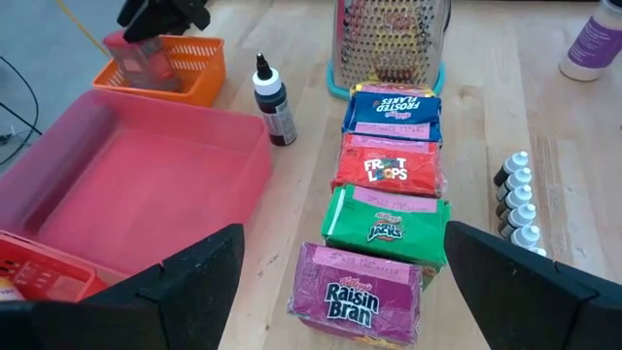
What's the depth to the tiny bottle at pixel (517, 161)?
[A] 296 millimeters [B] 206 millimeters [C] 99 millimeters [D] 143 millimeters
[A] 296 millimeters
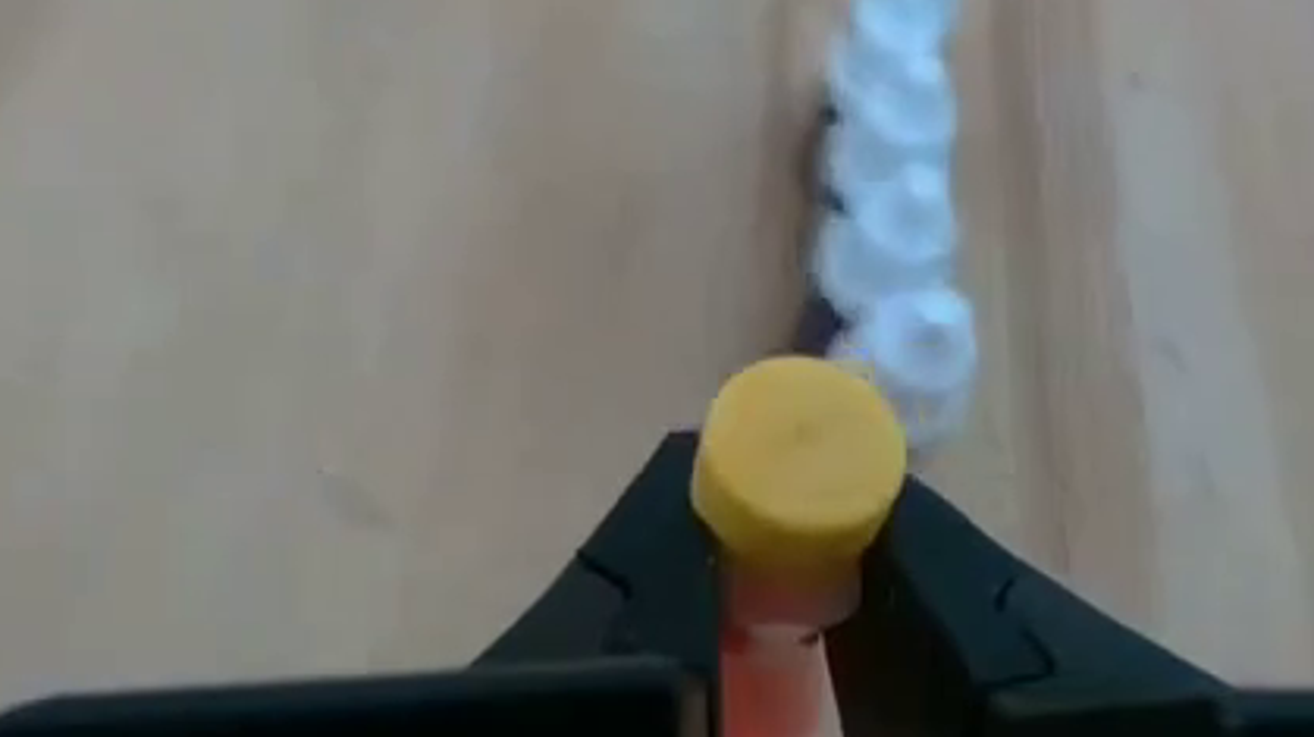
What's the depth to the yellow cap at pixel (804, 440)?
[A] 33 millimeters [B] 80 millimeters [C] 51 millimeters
[B] 80 millimeters
